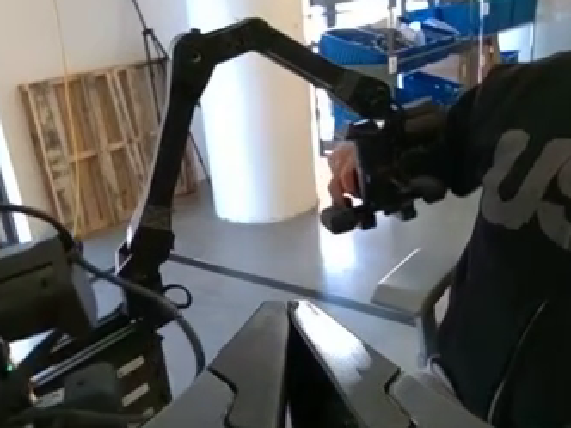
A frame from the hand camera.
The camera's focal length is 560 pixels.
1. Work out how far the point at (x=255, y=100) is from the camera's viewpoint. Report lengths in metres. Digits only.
3.35
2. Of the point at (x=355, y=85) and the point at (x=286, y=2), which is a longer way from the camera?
point at (x=286, y=2)
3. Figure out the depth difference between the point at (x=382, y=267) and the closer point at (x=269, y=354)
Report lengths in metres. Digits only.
2.77
